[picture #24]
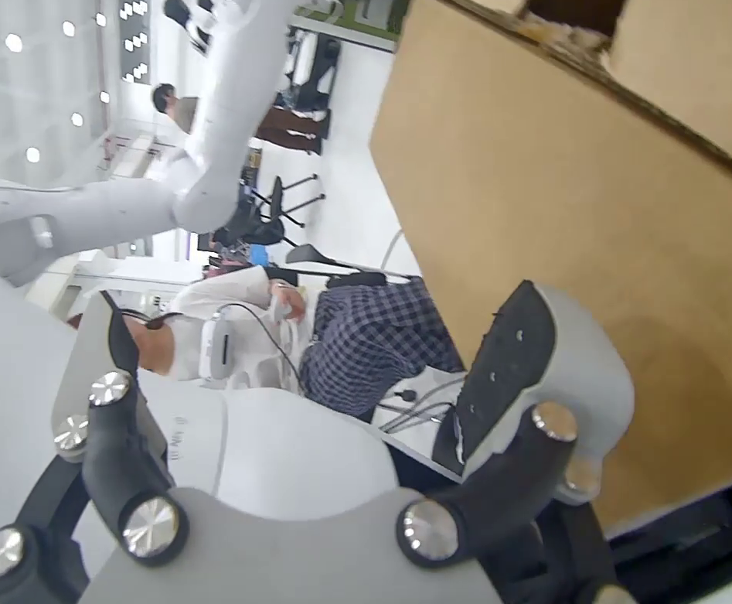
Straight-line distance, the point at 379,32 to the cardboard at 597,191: 71 inches.
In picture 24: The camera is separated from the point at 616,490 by 5 inches.
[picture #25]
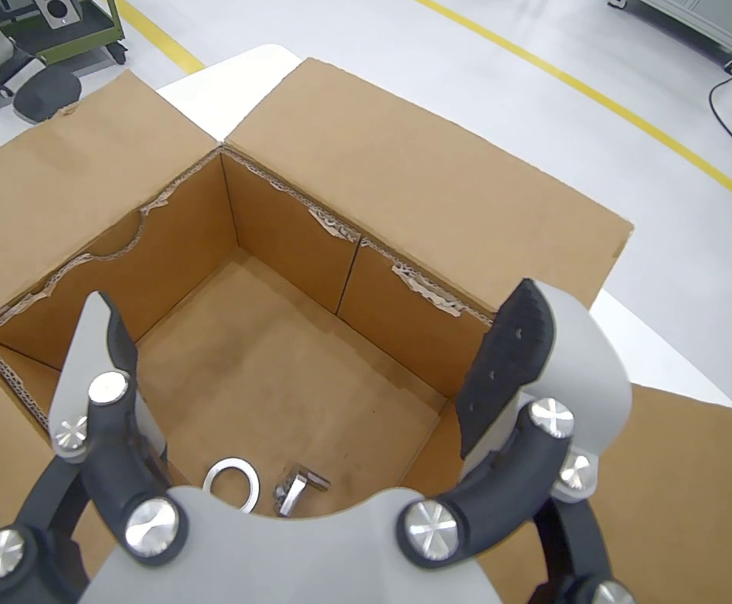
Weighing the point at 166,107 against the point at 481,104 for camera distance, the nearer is the point at 166,107.
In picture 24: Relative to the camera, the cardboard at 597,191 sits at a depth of 5 inches.
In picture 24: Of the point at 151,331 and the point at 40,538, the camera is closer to the point at 40,538.
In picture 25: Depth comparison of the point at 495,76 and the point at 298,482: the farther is the point at 495,76.
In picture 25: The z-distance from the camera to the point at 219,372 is 14 inches.
